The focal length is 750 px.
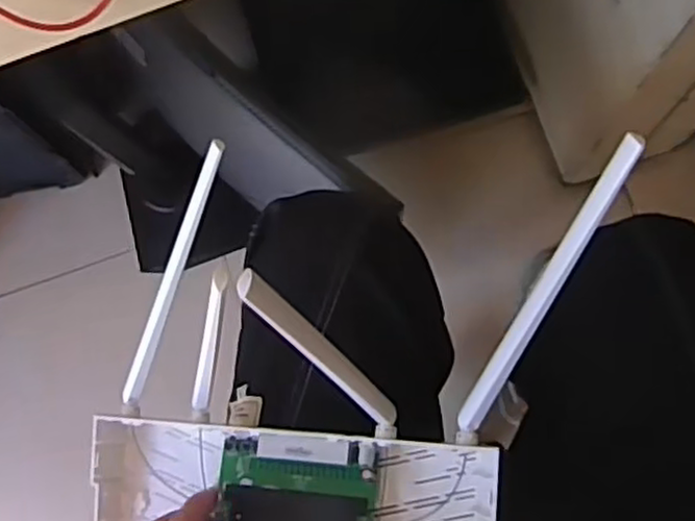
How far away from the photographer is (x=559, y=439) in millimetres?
558

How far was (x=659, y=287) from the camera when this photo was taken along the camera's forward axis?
573 mm

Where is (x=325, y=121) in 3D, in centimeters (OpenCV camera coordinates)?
(-3.4, -20.5, 115.9)

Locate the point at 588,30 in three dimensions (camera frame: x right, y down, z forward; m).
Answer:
(0.267, -0.251, 0.873)

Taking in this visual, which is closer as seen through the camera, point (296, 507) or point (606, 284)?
point (296, 507)

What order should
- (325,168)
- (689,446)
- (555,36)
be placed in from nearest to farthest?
(689,446) → (325,168) → (555,36)

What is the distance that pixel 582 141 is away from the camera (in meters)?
0.991

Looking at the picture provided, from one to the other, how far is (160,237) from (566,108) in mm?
589

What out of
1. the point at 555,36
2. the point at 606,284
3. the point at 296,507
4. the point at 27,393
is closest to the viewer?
the point at 296,507

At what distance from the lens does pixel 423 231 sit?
39.55 inches

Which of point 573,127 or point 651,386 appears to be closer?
point 651,386

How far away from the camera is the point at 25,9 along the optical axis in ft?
1.227

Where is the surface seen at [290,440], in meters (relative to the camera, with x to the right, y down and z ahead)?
(-0.036, 0.113, 0.454)

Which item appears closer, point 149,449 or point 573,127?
point 149,449

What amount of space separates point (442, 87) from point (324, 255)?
0.683 m

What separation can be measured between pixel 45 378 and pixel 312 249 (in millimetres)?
732

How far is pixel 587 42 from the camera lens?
882 mm

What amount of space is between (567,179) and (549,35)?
8.25 inches

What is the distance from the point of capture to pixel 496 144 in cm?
109.0

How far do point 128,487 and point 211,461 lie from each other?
0.065 meters

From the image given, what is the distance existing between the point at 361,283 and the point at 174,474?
0.591 ft

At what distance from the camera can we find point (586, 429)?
0.552 m

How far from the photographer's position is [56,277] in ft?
3.706
